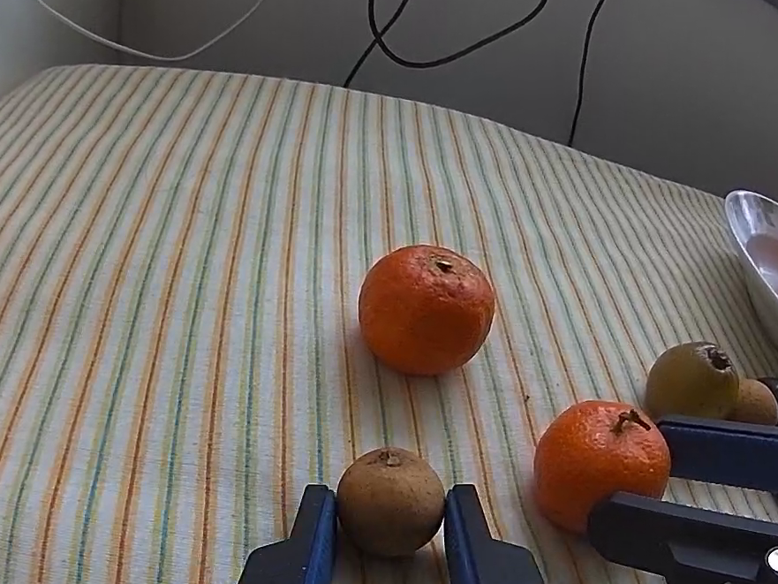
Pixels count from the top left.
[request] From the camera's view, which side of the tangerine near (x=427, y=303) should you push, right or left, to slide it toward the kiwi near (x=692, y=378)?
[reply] Left
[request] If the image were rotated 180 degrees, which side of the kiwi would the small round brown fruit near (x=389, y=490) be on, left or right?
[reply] Right
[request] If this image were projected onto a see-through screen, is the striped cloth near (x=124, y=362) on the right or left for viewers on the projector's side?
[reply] Left
